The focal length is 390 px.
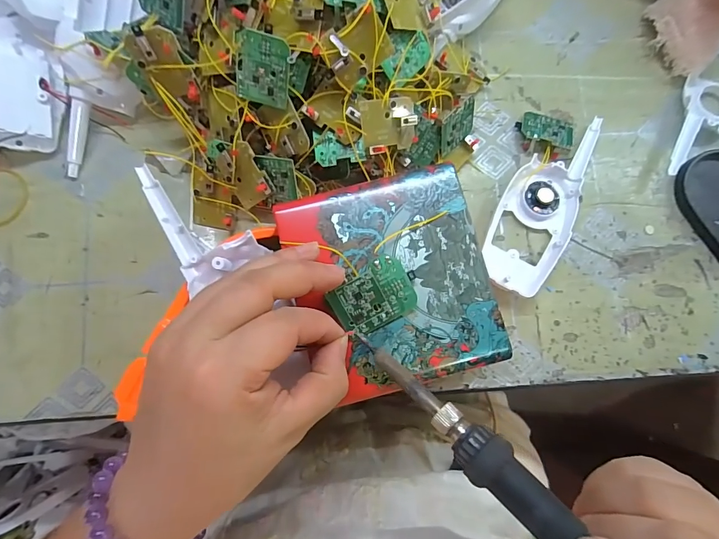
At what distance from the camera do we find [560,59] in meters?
0.35

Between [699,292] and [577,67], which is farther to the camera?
[577,67]

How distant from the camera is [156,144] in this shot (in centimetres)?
33.2

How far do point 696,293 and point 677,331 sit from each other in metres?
0.03

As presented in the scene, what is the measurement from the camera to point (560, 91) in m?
0.34

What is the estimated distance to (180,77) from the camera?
0.28 meters

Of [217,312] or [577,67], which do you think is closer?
[217,312]

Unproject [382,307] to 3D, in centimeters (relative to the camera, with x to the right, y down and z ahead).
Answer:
(1.3, 2.1, 20.3)

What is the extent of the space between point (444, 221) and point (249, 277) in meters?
0.11

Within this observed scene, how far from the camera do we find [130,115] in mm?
332

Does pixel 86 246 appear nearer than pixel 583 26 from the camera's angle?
Yes

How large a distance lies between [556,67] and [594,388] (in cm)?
76.5

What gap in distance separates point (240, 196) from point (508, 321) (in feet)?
0.75

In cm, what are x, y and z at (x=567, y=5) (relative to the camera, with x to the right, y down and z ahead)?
(18.5, -23.2, 35.7)

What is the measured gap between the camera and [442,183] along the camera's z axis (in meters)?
0.22

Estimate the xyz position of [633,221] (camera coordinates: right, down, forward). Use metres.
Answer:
(0.224, -0.038, 0.313)

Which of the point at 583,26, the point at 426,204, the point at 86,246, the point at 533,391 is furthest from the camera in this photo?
the point at 533,391

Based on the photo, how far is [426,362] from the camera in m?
0.20

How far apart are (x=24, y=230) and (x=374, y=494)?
0.34m

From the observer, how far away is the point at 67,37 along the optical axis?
0.30 meters

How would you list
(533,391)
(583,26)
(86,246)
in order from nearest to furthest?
1. (86,246)
2. (583,26)
3. (533,391)

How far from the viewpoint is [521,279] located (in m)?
0.29

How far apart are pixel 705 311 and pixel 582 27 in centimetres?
26.3
